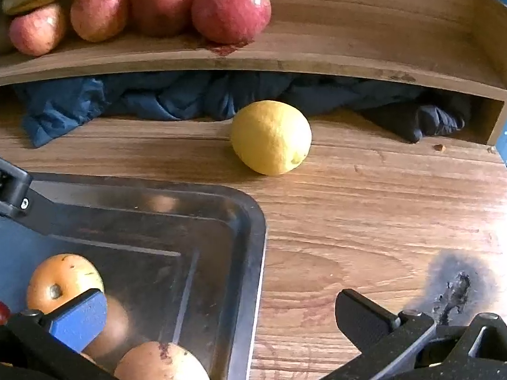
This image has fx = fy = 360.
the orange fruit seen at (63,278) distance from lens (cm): 18.1
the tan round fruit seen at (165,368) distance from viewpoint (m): 0.145
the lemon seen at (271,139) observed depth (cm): 23.8
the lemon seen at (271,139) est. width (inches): 2.4
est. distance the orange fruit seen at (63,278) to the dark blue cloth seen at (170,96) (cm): 20.3
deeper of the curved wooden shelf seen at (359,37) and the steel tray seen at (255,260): curved wooden shelf
